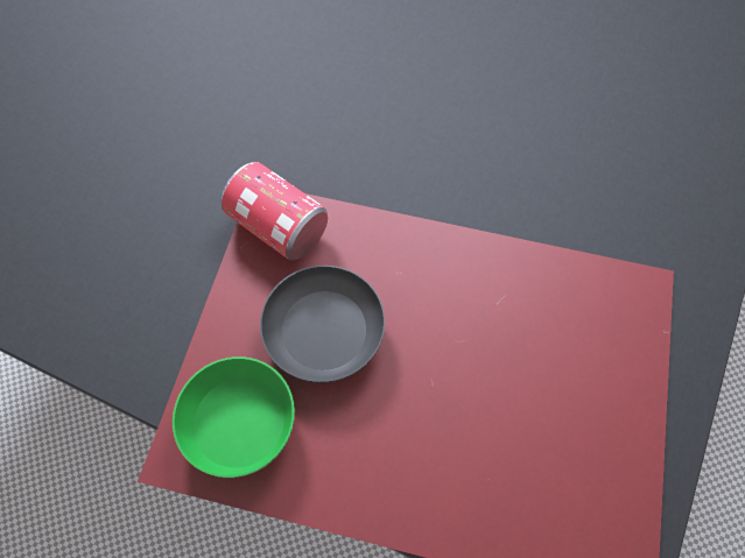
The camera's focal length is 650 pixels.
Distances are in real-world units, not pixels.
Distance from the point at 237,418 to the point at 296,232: 213 mm
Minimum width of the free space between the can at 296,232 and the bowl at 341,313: 20 mm
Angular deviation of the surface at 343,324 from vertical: 90°
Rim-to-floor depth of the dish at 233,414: 31 mm
